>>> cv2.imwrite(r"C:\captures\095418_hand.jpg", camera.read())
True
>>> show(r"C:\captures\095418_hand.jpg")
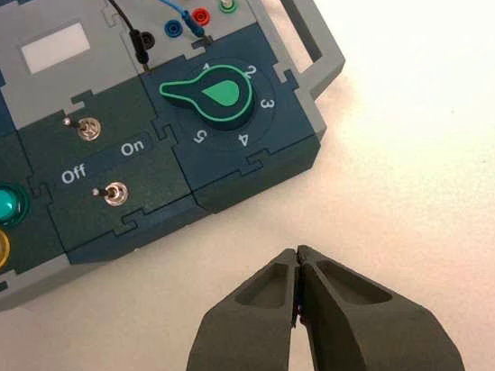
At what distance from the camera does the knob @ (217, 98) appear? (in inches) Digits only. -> 10.6
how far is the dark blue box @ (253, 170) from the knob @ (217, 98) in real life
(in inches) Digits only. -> 2.2
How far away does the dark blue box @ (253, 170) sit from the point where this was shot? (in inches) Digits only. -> 11.0
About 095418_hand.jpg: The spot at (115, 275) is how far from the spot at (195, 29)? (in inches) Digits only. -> 9.0
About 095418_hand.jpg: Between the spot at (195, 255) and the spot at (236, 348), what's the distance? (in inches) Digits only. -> 11.6
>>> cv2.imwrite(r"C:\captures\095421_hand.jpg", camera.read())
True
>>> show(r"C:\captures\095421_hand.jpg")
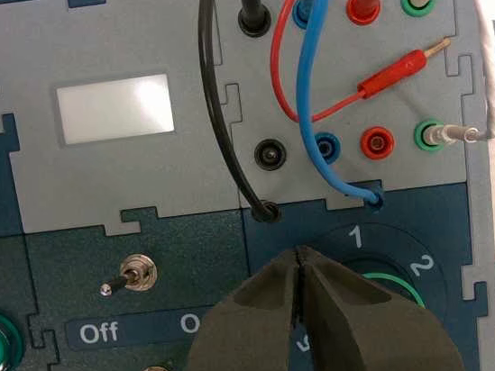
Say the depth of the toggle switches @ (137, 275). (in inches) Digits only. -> 6.8
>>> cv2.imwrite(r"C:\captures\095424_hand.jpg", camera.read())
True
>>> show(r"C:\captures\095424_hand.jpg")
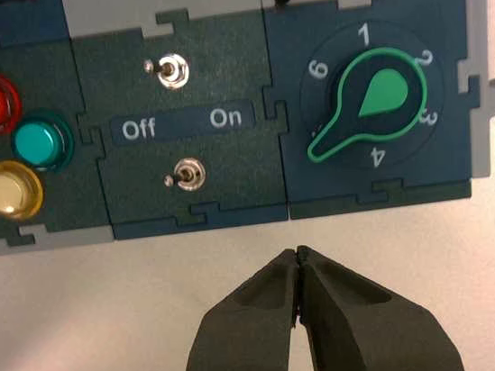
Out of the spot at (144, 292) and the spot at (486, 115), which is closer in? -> spot at (486, 115)
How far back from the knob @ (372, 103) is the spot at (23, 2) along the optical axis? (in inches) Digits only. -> 1.1
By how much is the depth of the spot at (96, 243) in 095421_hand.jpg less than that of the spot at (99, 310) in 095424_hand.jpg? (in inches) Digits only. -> 6.0
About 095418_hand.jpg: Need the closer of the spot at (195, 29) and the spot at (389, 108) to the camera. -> spot at (195, 29)
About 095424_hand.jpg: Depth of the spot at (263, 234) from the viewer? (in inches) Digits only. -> 11.9
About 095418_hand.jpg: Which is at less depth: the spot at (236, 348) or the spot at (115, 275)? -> spot at (236, 348)
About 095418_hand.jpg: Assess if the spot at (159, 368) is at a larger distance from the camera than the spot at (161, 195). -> Yes
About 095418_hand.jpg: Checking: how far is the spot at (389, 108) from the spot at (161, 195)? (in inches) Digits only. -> 9.2
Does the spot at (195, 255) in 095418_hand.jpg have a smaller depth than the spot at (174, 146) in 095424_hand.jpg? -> No
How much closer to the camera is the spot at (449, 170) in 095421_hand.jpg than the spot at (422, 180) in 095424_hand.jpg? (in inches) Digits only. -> 1.5
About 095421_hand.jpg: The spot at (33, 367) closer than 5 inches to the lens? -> No
